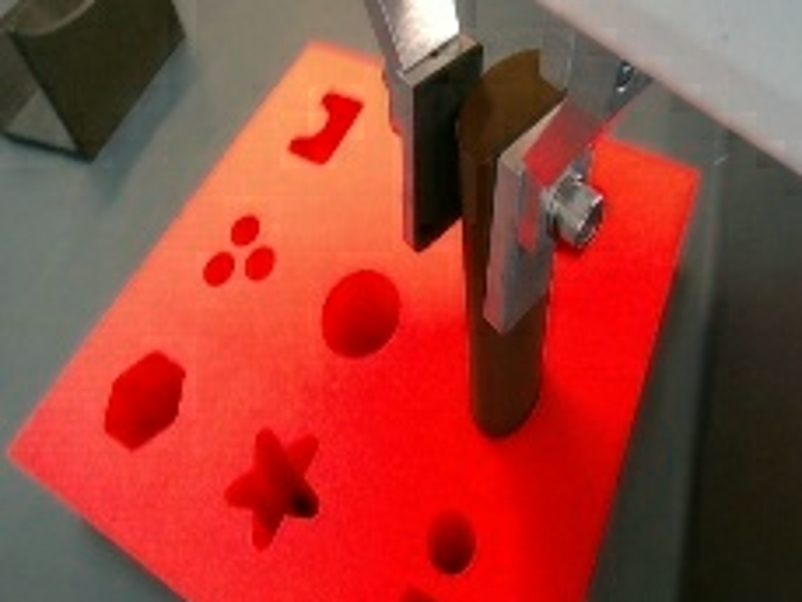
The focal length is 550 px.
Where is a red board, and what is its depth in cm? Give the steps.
Location: (267, 418)
Edge pixels: (100, 329), (612, 501)
Span in the image = √((612 - 100)² + (501 - 329)²) = 540 px
Actual span ≈ 22.8 cm
Depth = focal length × actual span / span in the image = 550 × 22.8 / 540 = 23.2 cm
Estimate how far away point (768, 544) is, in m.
0.18
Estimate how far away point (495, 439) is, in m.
0.21
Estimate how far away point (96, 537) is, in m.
0.26
